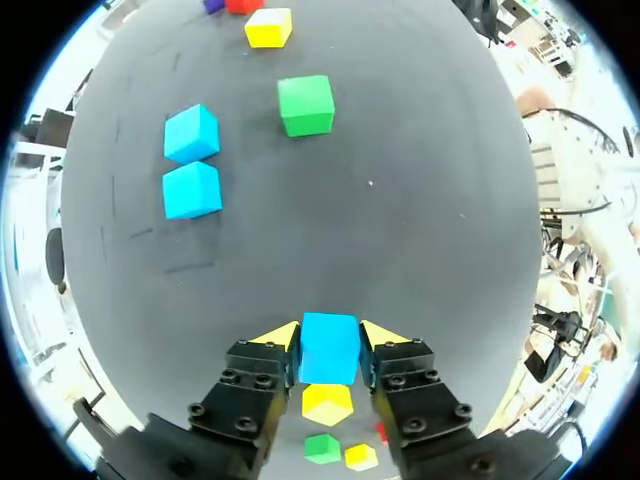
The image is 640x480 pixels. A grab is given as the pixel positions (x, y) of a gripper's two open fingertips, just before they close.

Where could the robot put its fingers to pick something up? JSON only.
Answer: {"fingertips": [[268, 119], [345, 108]]}

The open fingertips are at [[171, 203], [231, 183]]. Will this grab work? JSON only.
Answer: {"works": true}

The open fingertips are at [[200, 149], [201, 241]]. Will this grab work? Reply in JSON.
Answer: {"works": false, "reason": "blocked"}

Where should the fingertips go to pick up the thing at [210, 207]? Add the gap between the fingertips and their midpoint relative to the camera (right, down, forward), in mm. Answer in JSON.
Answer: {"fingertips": [[171, 227], [234, 157]], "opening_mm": 71, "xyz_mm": [-91, -35, 123]}

